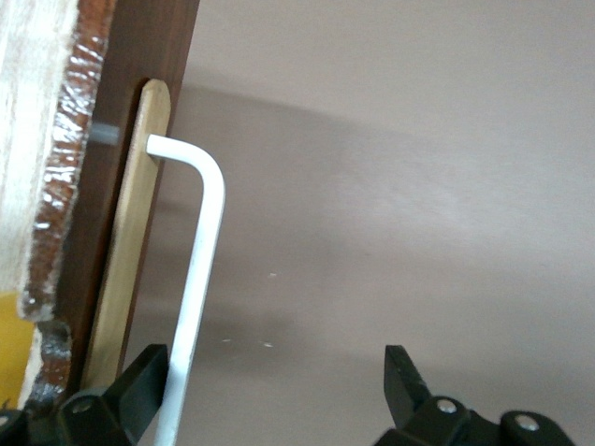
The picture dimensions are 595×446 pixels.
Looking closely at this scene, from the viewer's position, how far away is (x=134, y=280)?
14.7 cm

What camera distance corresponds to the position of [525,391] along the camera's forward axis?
293 mm

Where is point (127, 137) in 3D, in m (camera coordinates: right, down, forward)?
(-0.057, -0.029, 0.123)

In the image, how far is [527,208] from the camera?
0.958 feet

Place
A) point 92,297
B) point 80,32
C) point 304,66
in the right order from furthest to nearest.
1. point 304,66
2. point 92,297
3. point 80,32

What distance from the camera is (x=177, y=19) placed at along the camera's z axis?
15.2cm

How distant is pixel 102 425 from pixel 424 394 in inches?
3.69

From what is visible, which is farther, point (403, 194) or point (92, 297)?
point (403, 194)

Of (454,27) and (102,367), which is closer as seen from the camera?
(102,367)

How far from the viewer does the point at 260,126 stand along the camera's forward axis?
0.282 meters

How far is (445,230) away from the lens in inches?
11.37

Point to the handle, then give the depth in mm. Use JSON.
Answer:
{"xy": [199, 270], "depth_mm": 129}

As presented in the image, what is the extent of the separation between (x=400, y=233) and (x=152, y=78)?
8.40 inches

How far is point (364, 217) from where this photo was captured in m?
0.286

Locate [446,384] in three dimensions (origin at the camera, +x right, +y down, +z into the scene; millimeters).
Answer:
(121, 131, 289)

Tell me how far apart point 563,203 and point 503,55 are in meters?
0.130

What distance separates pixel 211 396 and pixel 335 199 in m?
0.182

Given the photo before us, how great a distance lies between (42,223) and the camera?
0.302 ft
